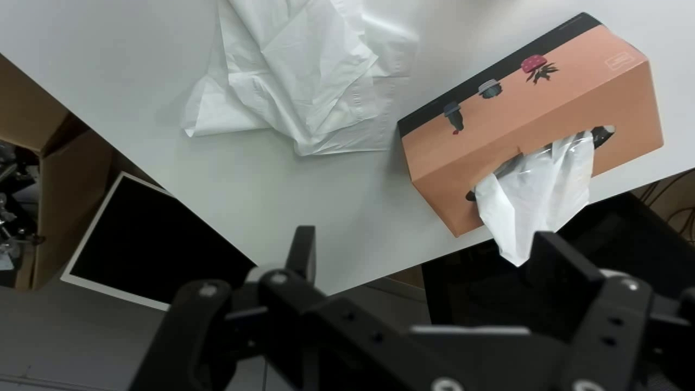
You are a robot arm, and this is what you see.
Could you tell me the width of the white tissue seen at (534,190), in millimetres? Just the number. 131
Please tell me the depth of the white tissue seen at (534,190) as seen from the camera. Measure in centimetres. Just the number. 41.7
